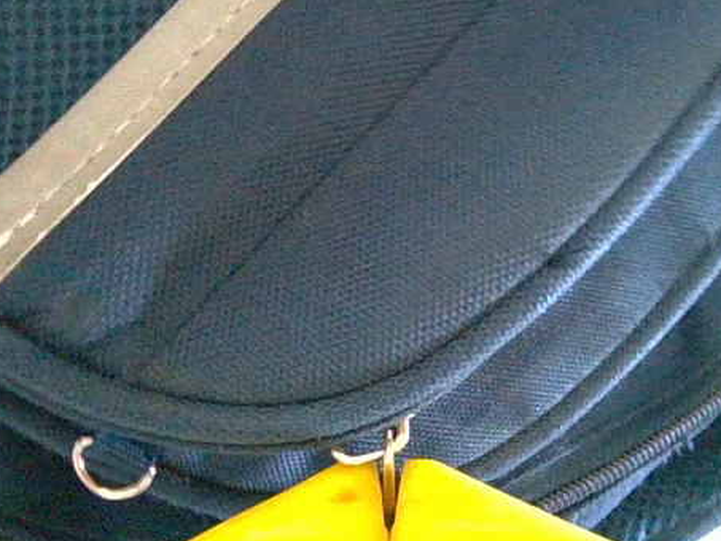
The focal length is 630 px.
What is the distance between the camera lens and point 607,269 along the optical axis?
0.373ft

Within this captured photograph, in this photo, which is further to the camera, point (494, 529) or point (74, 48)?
point (74, 48)

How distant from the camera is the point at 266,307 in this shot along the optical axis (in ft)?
0.30

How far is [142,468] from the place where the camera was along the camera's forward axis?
93 millimetres

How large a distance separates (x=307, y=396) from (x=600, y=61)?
70 mm

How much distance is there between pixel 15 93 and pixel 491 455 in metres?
0.10

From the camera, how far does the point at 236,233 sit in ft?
0.31

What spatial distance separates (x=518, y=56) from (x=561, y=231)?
3.2cm

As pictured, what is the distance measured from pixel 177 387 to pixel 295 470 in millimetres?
22

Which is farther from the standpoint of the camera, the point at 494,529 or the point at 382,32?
the point at 382,32

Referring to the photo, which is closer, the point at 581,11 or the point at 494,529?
the point at 494,529

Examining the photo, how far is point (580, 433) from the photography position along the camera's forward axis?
132 millimetres

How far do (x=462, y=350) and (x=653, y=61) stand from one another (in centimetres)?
5.7

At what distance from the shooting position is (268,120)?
0.327ft

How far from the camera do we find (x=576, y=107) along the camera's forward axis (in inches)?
3.84

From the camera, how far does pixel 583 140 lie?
0.314 ft

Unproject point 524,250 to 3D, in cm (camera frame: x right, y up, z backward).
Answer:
(2.4, 0.3, -9.1)

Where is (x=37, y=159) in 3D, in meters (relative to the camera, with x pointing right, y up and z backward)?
(-0.050, 0.017, -0.098)

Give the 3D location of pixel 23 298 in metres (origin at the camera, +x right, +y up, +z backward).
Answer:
(-0.049, -0.004, -0.092)

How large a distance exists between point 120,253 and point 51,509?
0.05 meters

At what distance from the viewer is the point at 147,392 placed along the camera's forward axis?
3.51 inches
